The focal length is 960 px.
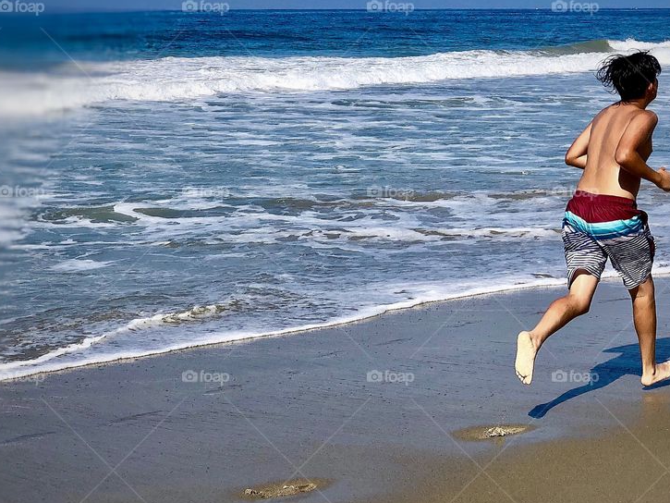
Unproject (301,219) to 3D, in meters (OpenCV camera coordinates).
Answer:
(-0.32, -0.31, 9.32)

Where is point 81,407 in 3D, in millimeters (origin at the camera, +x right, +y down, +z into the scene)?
(-1262, 777, 4829)

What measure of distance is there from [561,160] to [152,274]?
7.27m

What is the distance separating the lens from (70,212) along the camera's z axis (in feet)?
31.1

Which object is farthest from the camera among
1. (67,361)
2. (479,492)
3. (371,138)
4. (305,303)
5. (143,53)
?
(143,53)

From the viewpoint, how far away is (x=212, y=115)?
18.5 meters

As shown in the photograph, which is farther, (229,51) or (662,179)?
(229,51)

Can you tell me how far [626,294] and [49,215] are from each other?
542 cm

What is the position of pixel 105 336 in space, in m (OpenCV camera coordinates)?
(-1.41, 0.52, 5.96)

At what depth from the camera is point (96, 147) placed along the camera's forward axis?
1348 cm

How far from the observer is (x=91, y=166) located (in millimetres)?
11951

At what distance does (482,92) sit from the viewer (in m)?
23.2

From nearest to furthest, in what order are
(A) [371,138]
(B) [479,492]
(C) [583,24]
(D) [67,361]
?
(B) [479,492]
(D) [67,361]
(A) [371,138]
(C) [583,24]

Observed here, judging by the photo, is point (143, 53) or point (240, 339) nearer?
point (240, 339)

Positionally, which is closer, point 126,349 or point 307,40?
point 126,349

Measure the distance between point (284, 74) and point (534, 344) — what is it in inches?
881

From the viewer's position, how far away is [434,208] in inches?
390

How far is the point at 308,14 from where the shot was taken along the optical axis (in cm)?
6444

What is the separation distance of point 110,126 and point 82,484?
1283cm

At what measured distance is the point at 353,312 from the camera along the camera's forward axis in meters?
6.37

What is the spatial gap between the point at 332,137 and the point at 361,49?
21118 mm

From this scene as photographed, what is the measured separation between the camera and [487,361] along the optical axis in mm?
5328

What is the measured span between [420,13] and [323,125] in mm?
51744
